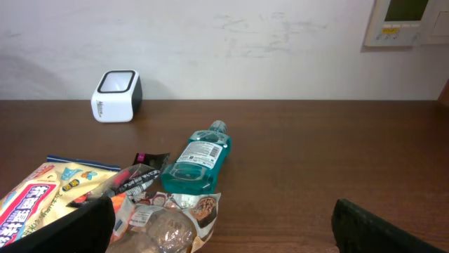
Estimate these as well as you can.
Q: Tell me how far the end effector's fingertips are from the packet at x=33, y=204. [mm] Digits only.
A: 285
